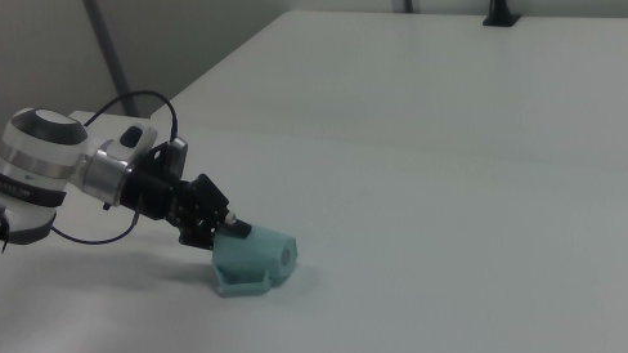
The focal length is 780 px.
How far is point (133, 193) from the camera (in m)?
1.11
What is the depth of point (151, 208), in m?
1.11
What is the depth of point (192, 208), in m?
1.12
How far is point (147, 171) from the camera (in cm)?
111.8
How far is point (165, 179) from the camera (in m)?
1.12
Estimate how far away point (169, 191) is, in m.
1.12
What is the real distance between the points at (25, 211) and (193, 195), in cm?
22.2
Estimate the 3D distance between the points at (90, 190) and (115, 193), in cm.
3.9
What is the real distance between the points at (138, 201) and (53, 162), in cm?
13.2
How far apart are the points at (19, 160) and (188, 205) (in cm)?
22.8
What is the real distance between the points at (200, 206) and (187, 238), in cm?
6.9
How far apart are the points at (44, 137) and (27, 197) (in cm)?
8.3
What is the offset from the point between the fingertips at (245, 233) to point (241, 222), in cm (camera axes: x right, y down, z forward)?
-0.4, -1.7, -0.9
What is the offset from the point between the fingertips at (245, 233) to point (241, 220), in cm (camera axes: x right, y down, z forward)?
-0.4, -1.9, -1.0
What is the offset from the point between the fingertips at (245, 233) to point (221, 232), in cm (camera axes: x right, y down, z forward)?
-3.3, -0.2, -0.4
